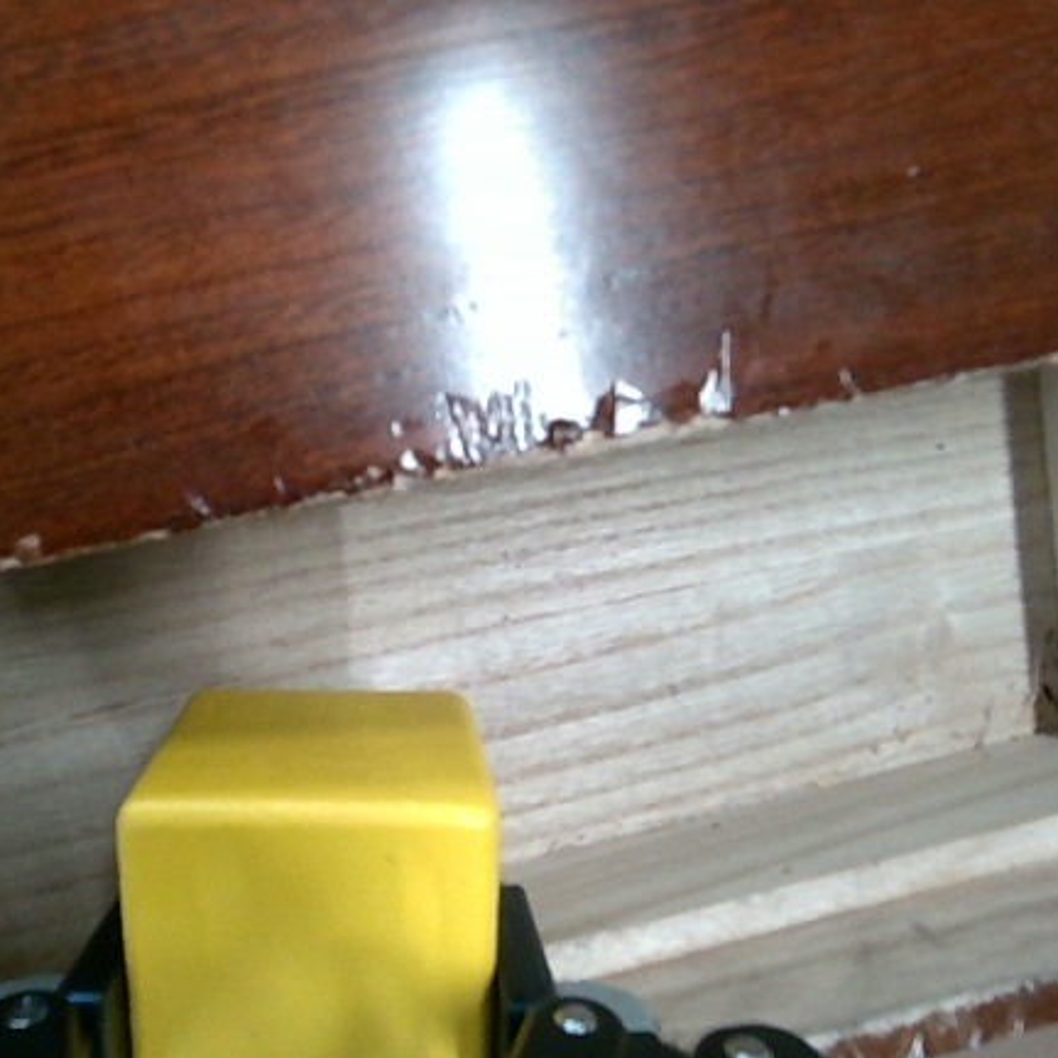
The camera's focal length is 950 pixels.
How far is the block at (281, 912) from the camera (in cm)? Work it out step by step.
True size ≈ 4.9 cm
Opposite edges: (123, 912), (495, 912)
Size in the image = 495 − 123 = 372 px
Depth = focal length × true size / size in the image = 950 × 4.9 / 372 = 12.5 cm
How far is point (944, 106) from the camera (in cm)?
12.4
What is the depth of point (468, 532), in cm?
21.0
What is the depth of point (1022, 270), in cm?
12.7
